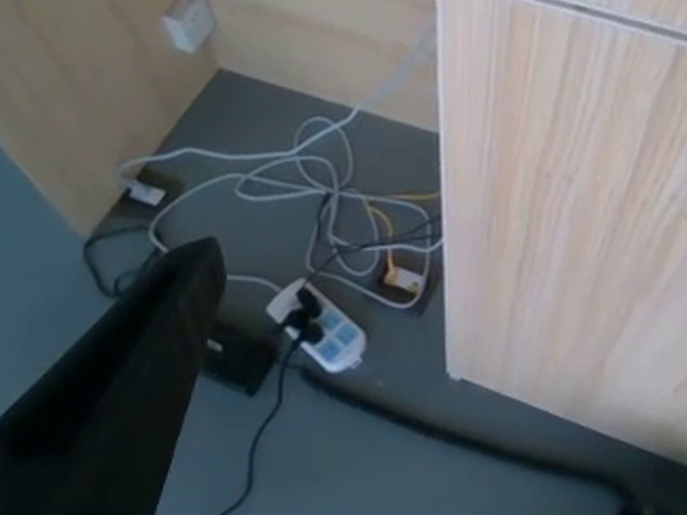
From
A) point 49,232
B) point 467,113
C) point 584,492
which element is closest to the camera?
point 467,113

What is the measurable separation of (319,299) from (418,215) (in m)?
0.230

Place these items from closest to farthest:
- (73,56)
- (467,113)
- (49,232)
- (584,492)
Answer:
1. (467,113)
2. (584,492)
3. (73,56)
4. (49,232)

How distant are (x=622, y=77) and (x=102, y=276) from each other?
3.268 ft

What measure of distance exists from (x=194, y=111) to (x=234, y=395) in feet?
1.857

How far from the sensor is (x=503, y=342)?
863mm

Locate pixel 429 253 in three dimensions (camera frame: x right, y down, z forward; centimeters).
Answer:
(14.8, -0.8, 119.1)

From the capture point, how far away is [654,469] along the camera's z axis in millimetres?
972

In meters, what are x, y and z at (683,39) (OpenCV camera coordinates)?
(0.208, -0.134, 0.410)

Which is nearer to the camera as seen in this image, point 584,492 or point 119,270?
point 584,492

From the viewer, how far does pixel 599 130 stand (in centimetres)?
50.3

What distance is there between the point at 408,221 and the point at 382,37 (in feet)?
0.996

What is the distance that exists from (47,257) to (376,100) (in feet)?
2.050

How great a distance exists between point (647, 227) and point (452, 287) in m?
0.278

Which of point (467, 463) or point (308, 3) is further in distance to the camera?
point (308, 3)

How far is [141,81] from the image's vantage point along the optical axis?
4.195ft

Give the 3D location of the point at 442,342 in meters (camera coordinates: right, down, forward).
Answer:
(0.159, 0.135, 1.116)

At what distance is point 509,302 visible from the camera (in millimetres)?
772

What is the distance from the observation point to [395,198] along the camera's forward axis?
4.073 ft

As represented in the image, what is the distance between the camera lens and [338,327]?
112.8 centimetres

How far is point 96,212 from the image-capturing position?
129.5 cm

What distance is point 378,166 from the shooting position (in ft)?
4.182

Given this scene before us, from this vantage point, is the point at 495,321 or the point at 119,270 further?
the point at 119,270
